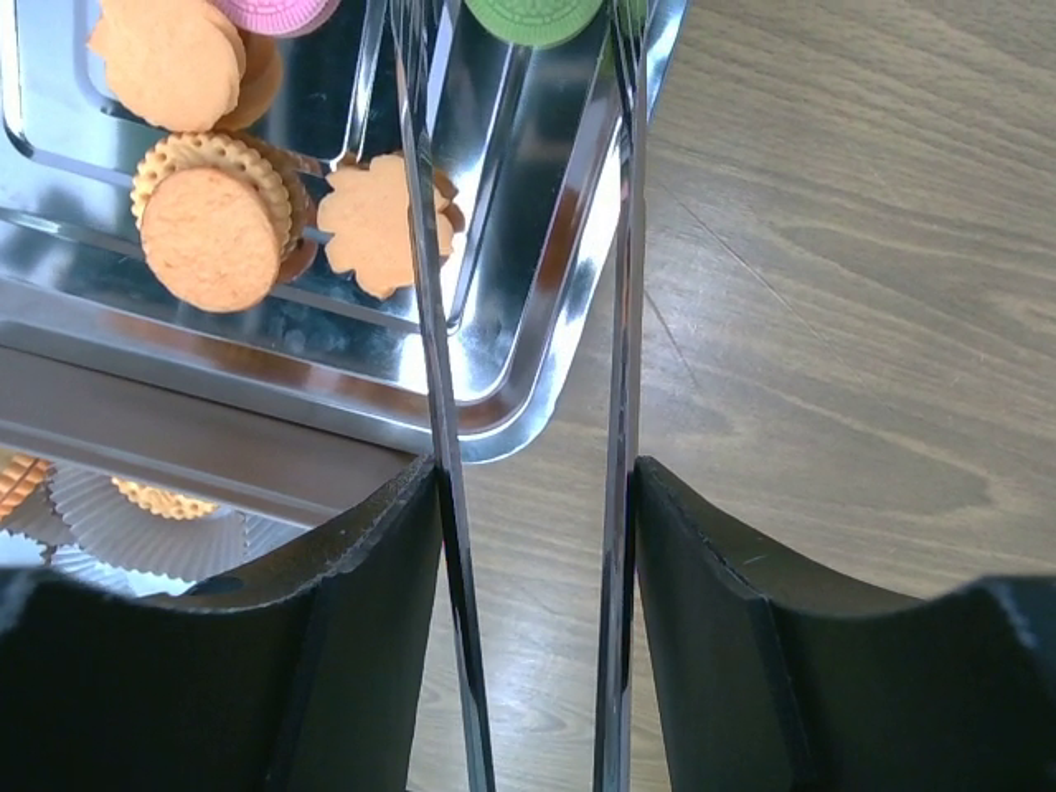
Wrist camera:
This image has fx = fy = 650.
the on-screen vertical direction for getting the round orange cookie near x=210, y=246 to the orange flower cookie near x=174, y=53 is up
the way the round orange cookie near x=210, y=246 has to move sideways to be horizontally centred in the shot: right.
